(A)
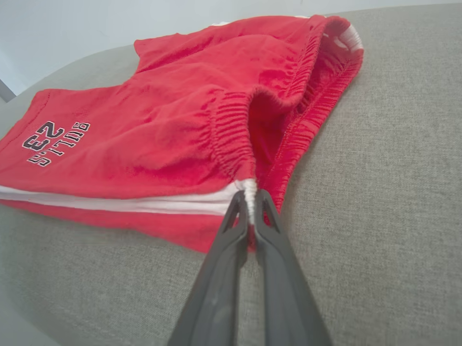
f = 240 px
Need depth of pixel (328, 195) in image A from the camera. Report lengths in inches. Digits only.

5.1

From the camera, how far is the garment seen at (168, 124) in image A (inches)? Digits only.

6.1

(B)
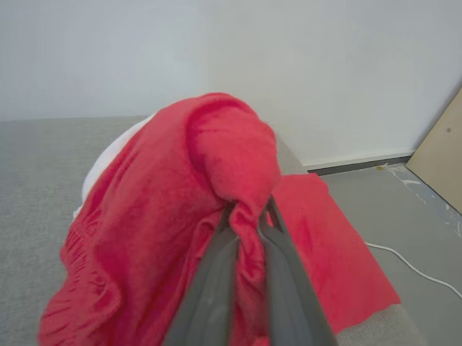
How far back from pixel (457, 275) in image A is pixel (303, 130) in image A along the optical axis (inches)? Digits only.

2.9

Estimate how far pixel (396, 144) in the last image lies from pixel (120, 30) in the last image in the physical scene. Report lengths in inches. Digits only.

35.2

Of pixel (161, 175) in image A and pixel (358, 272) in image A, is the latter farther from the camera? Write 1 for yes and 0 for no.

0

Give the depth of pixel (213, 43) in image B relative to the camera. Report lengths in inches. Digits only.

19.0

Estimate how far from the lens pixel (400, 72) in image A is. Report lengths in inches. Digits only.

7.1

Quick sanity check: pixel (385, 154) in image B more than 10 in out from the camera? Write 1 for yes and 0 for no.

1

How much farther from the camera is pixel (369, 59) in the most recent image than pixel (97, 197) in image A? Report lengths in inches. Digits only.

15.9

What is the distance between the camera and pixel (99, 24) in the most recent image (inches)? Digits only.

16.8

